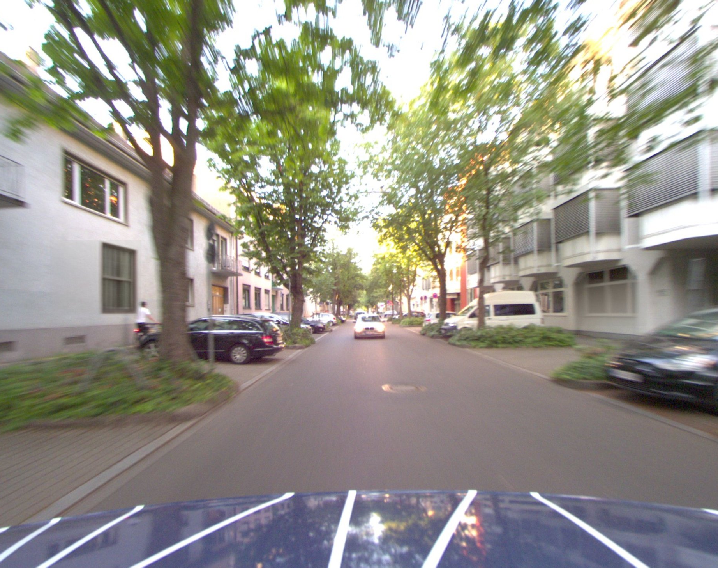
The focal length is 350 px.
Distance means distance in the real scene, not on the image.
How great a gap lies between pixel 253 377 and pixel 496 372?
6.44 meters

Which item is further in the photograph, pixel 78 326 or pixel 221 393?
pixel 78 326

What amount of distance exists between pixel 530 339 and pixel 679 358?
8.95m

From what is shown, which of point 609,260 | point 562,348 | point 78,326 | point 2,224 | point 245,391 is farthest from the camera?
point 609,260

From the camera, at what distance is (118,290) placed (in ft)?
45.5

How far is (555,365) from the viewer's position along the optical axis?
10184 millimetres

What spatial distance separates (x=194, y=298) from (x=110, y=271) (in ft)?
15.7

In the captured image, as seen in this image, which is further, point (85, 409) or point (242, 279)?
point (242, 279)

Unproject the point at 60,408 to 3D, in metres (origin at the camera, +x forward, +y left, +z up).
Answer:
(4.50, 3.94, -1.65)

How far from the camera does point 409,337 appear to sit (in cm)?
2185

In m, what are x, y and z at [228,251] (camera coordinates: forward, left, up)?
(24.76, 9.05, 2.17)

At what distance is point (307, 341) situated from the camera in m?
16.4

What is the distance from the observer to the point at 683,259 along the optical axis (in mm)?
12848

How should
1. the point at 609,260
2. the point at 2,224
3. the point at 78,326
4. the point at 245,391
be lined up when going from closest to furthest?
1. the point at 245,391
2. the point at 2,224
3. the point at 78,326
4. the point at 609,260

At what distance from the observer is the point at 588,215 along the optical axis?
1531cm

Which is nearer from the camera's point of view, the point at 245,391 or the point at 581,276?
the point at 245,391

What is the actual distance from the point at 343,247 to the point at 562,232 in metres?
25.4

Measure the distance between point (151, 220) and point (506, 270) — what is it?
22834 millimetres

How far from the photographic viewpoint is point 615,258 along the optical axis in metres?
14.8

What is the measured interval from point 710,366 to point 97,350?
15.6 metres

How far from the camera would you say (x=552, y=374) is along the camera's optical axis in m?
9.00

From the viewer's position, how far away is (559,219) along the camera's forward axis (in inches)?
685

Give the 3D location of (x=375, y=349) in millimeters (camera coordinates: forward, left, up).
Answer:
(14596, -696, -2770)
